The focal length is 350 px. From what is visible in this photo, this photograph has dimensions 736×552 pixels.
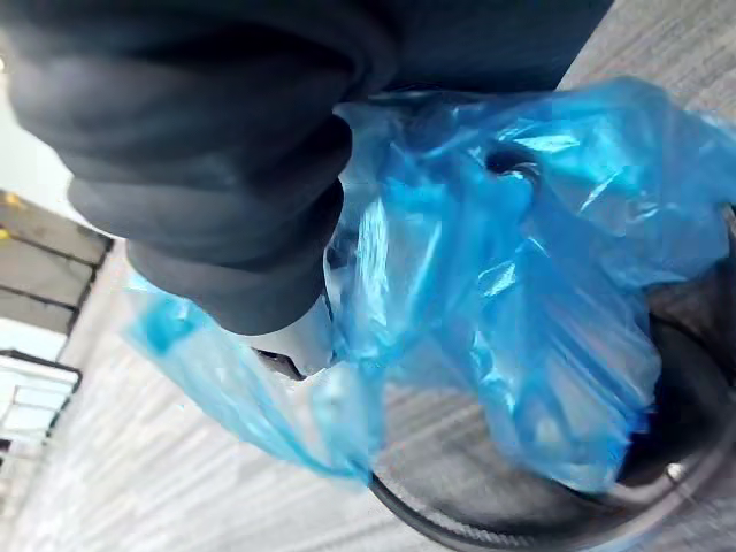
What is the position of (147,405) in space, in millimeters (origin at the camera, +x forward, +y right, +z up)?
(1249, -758, -417)

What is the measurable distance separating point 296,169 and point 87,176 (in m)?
0.04

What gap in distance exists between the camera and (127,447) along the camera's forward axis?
4.013 ft

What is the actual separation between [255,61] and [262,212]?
0.02m

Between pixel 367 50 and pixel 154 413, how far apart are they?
1376 millimetres

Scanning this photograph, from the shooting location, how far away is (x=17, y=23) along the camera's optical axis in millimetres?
77

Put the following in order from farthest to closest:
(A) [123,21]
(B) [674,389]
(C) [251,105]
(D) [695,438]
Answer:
(D) [695,438] > (B) [674,389] > (A) [123,21] > (C) [251,105]

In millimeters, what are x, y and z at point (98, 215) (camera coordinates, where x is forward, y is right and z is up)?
(68, -51, 15)

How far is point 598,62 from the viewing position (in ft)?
1.58

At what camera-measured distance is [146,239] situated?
0.07 meters

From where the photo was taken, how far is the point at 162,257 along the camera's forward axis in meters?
0.08

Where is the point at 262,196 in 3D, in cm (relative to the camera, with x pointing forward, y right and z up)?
(6.5, -1.8, 1.7)

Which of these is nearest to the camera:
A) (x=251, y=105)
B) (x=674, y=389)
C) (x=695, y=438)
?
(x=251, y=105)

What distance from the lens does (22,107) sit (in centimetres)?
5.4

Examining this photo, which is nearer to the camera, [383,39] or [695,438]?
[383,39]

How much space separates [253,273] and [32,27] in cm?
7.5

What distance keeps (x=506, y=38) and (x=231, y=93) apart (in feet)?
0.25

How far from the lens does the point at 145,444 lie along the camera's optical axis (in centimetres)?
111.8

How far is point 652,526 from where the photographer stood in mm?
223

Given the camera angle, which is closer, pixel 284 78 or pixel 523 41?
pixel 284 78

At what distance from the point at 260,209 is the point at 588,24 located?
0.298ft

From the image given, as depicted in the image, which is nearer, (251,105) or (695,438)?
(251,105)

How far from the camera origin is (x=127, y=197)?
0.07 m
